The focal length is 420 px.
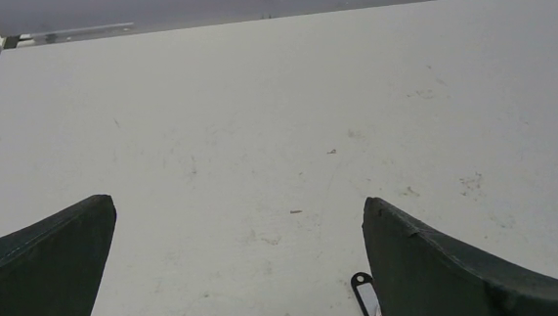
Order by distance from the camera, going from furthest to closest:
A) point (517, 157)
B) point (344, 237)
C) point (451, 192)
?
point (517, 157), point (451, 192), point (344, 237)

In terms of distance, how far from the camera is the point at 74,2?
639 millimetres

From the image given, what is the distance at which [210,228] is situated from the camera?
43.1 cm

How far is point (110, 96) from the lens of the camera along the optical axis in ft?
1.828

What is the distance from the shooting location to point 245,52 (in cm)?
61.6

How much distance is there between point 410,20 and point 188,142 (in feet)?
1.316

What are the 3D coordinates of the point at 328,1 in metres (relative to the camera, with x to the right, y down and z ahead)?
(0.083, -0.264, 0.717)

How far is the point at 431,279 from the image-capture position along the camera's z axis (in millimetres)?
95

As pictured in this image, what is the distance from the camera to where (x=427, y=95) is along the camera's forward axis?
557mm

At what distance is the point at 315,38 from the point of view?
0.635 metres

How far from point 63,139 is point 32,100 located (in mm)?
99

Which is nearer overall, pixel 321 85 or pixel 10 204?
pixel 10 204

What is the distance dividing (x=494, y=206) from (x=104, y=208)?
0.422m

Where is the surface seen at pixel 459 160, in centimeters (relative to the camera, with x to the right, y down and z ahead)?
(20.2, 0.3, 48.8)

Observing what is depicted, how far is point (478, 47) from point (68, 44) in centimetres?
61.1

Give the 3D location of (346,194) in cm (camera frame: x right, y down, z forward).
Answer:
(7.1, 3.9, 45.9)

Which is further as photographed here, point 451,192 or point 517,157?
point 517,157

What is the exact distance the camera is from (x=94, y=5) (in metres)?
0.650

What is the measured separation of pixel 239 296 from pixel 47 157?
294mm

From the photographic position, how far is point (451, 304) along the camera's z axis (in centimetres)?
8.5

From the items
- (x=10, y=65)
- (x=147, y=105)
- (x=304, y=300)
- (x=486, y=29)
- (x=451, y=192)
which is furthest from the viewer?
(x=486, y=29)

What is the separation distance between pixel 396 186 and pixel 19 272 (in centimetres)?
42.0

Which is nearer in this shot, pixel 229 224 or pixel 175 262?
pixel 175 262
